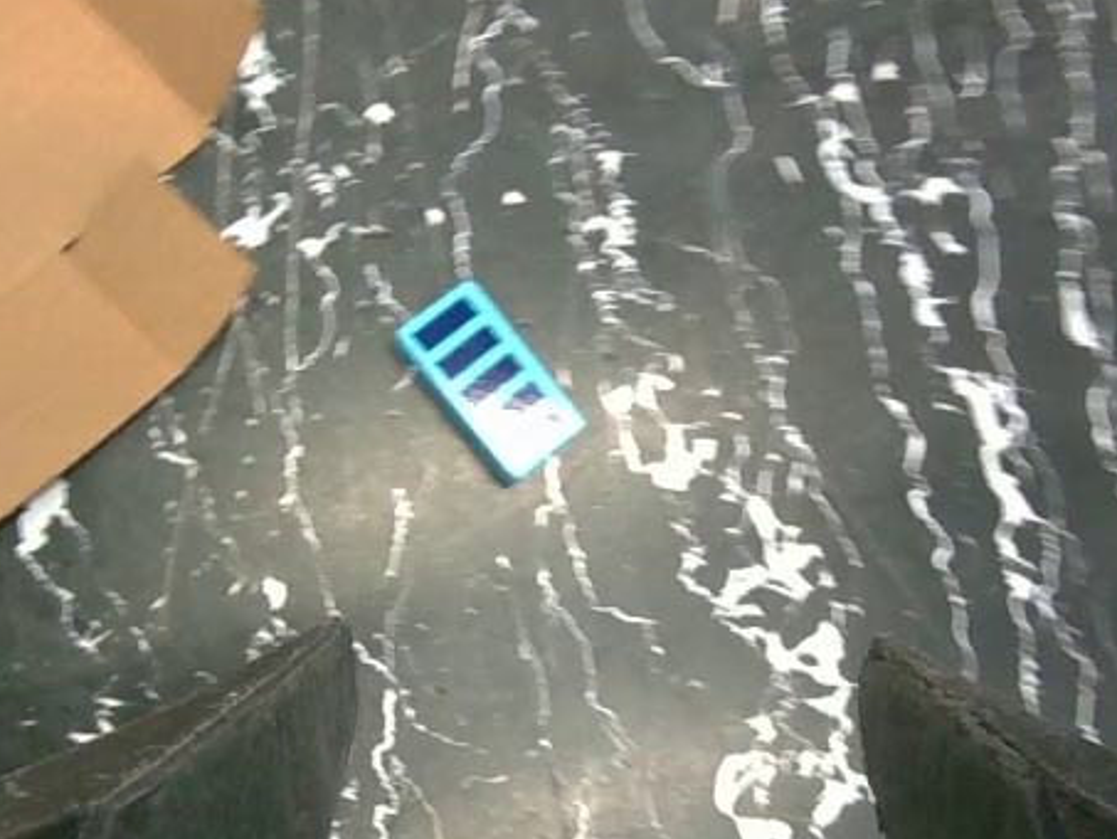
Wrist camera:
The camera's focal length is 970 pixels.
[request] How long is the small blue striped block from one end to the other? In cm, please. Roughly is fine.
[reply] approximately 6 centimeters
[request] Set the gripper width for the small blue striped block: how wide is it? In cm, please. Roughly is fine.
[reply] approximately 3 centimeters
